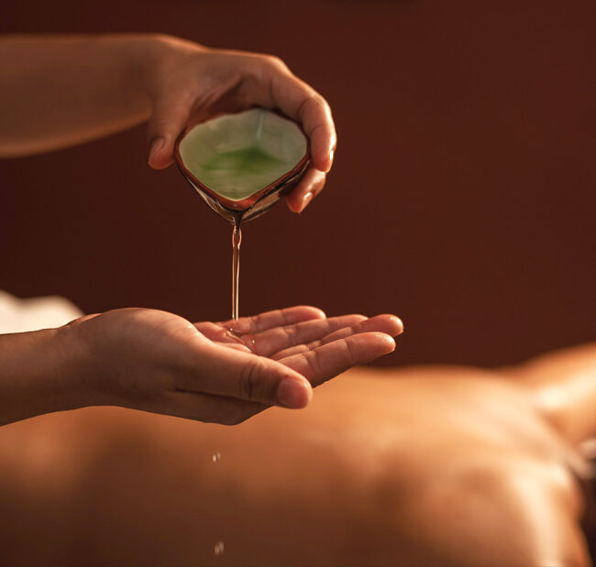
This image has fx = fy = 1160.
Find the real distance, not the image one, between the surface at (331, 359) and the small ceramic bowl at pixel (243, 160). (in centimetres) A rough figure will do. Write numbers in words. Sixteen centimetres.
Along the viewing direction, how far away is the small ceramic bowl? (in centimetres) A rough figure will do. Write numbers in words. Sixty-four centimetres.
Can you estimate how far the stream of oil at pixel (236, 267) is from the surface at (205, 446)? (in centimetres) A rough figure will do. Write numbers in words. Twelve centimetres.
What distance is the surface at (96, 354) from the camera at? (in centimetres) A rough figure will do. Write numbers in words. Fifty-three centimetres.
